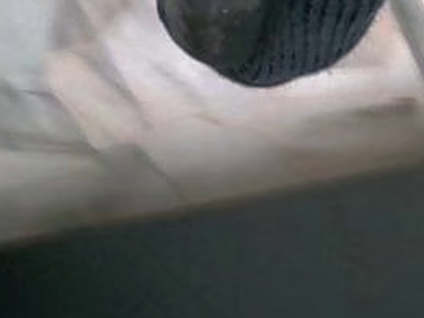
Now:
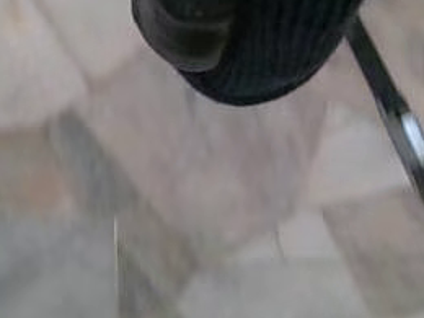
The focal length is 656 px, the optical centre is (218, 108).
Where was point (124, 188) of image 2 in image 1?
out of view
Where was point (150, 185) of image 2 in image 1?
out of view
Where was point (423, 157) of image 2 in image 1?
out of view
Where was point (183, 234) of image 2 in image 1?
out of view
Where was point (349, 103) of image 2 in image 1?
out of view
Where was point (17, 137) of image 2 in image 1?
out of view
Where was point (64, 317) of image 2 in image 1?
out of view
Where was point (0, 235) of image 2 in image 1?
out of view
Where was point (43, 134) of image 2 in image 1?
out of view
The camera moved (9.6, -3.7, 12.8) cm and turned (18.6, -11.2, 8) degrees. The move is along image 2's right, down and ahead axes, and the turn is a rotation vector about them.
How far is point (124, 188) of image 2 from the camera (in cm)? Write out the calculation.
In image 1: out of view, so can't triangulate
Depth ~ 85.8 cm
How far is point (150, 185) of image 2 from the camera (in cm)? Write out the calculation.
In image 1: out of view, so can't triangulate
Depth ~ 85.8 cm
